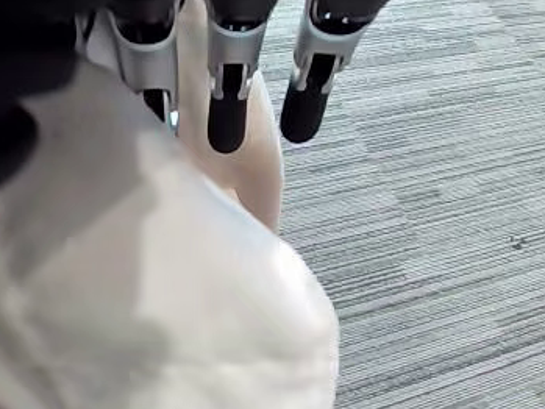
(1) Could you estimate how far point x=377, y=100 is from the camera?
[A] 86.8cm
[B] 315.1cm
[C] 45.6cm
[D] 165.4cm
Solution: A
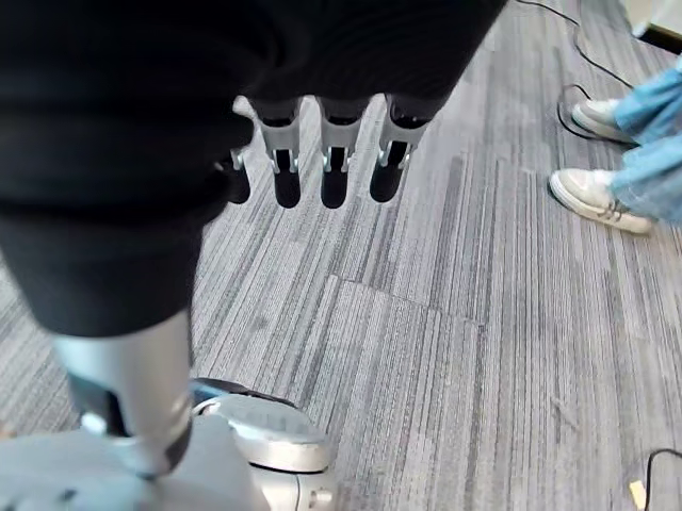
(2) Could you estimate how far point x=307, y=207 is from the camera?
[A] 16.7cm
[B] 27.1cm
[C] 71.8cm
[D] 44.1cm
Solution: C
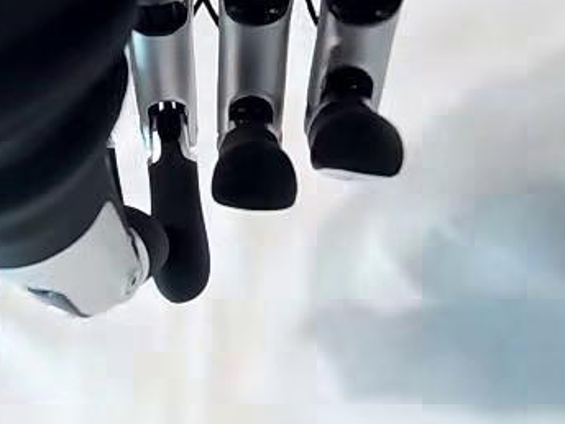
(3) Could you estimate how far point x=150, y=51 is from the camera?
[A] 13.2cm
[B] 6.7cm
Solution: A
